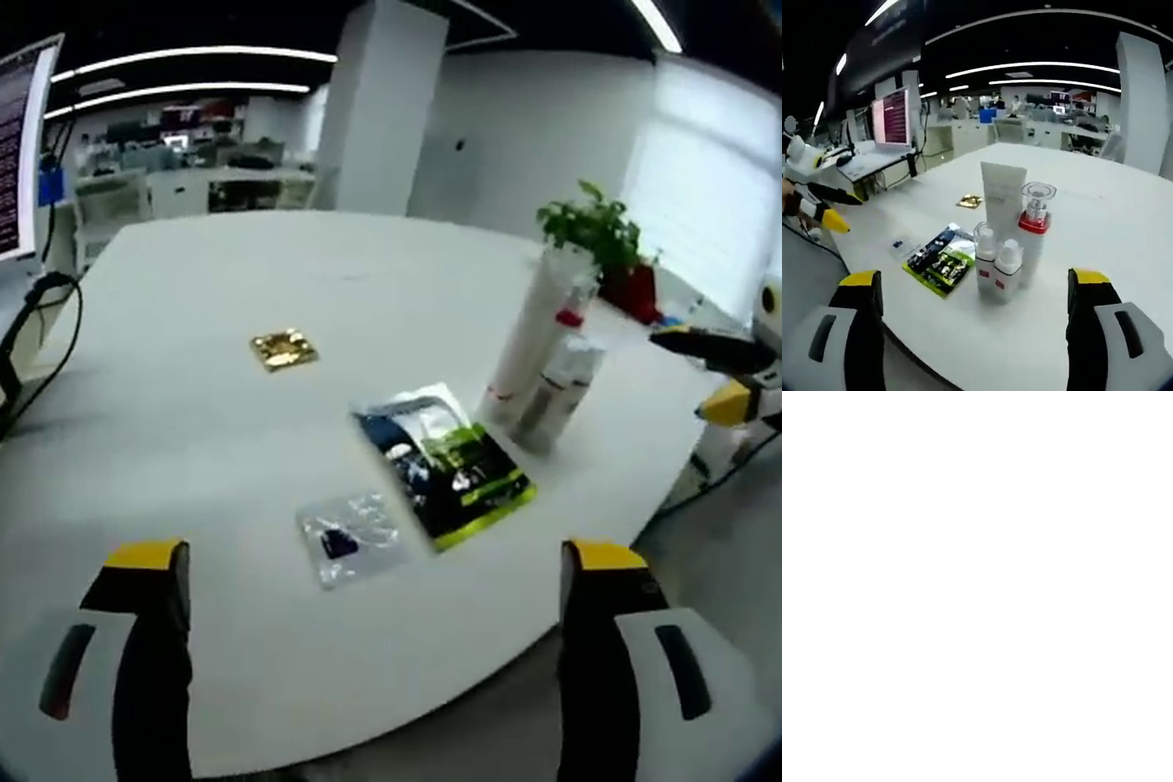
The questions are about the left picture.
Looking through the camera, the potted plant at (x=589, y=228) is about 83.9 centimeters away.
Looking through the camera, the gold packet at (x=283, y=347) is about 38.9 centimeters away.
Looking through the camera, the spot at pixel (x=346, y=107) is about 213.9 centimeters away.
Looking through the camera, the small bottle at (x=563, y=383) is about 28.2 centimeters away.
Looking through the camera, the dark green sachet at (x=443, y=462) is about 29.6 centimeters away.
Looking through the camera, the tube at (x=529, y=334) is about 29.6 centimeters away.
